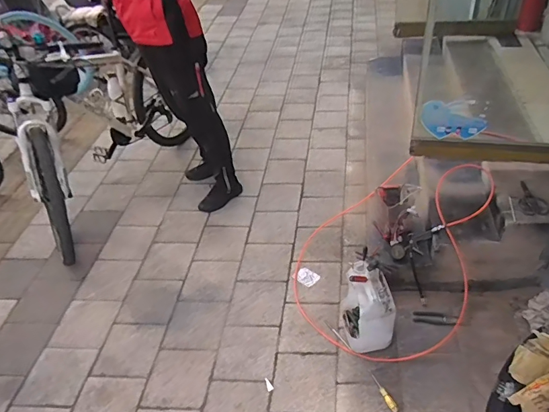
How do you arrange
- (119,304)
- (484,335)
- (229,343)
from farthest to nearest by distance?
(119,304), (229,343), (484,335)

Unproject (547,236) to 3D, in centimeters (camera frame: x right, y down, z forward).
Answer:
(107.3, 11.9, 151.7)

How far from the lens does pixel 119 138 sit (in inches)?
98.28

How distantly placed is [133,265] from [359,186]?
1252 millimetres

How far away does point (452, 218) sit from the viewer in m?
1.660

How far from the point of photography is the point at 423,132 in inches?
66.51

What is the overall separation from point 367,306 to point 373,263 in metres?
0.159

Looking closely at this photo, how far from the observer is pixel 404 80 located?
273.5cm

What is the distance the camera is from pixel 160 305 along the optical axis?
6.429 feet

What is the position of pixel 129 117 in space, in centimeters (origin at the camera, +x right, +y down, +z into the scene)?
(-75.5, -46.2, 243.1)

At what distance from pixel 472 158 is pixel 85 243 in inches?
75.29

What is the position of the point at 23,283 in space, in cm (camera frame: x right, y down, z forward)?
(-116.2, 37.9, 214.0)

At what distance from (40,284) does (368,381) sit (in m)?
1.582

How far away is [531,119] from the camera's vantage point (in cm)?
193.1

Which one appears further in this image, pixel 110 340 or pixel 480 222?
pixel 110 340

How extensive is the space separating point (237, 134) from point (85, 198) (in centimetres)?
99.9

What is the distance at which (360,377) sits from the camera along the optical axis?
156.7 cm

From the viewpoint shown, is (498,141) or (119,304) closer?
(498,141)

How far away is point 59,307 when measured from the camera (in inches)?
78.40

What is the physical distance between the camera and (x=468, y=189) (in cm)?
181.3

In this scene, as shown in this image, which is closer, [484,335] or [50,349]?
[484,335]

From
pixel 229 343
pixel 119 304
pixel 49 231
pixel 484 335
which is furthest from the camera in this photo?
pixel 49 231

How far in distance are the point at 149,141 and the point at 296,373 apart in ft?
5.758
